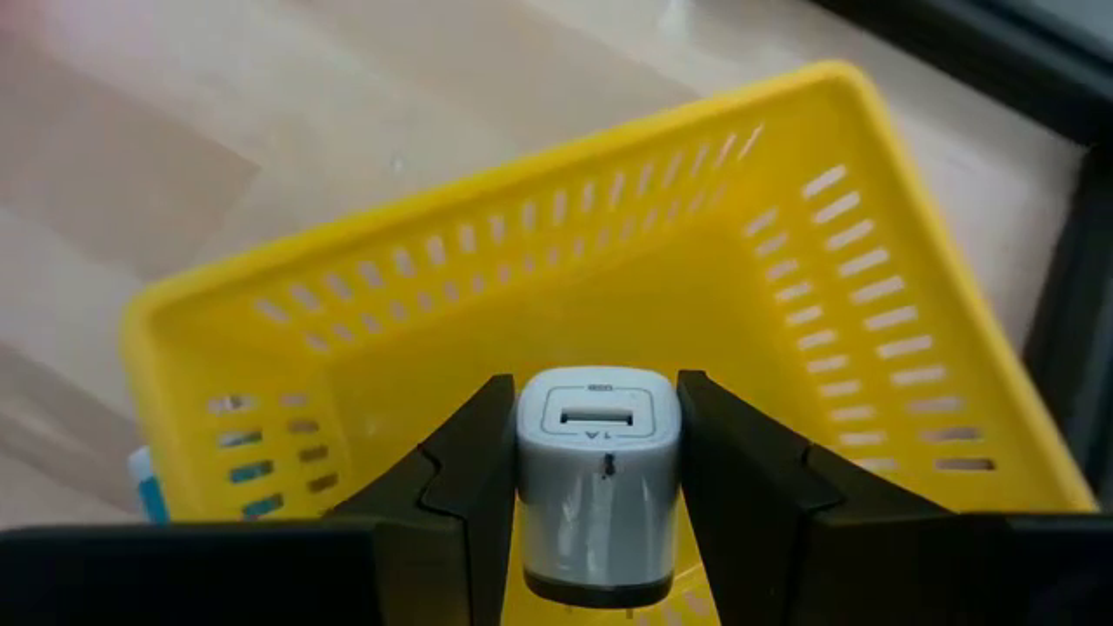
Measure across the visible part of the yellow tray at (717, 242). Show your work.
Actual size ≈ 15.8 cm
Edges: (143, 295), (972, 286)
Size in pixels = sqrt((972 - 143)^2 + (295 - 286)^2) = 829 px
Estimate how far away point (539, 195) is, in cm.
11.8
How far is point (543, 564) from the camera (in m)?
0.092
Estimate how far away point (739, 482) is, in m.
0.074
